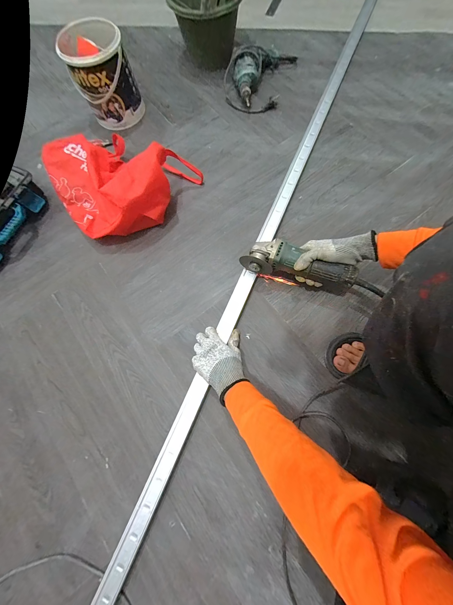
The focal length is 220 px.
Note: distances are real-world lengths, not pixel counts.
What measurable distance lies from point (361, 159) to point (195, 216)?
22.05 inches

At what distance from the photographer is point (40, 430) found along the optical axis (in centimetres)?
53.6

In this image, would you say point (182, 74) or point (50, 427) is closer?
point (50, 427)

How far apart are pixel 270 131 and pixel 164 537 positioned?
1157mm

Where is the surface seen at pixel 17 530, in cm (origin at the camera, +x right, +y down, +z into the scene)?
(-45.0, 48.8, 48.2)

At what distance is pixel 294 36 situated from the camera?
88.9 centimetres

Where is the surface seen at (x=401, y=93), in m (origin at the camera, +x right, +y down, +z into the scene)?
(0.608, -0.727, 0.781)

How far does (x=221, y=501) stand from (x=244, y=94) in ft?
3.757

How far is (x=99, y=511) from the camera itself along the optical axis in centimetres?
48.4

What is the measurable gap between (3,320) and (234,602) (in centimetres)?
84.0

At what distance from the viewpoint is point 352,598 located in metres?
0.171

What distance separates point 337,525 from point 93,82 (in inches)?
42.66

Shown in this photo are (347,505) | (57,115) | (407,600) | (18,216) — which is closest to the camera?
(407,600)

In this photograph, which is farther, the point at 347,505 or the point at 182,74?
the point at 182,74

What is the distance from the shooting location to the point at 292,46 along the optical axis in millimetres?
883

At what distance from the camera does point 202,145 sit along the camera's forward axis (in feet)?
2.457

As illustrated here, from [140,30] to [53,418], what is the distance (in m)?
1.494

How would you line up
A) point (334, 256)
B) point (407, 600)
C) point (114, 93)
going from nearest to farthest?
point (407, 600), point (334, 256), point (114, 93)

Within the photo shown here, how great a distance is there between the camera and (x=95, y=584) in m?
0.460

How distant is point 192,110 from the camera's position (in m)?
0.801

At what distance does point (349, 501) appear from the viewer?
21.6 cm

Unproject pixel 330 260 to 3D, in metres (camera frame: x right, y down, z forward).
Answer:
(0.227, -0.092, 0.489)

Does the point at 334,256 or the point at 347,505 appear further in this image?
the point at 334,256
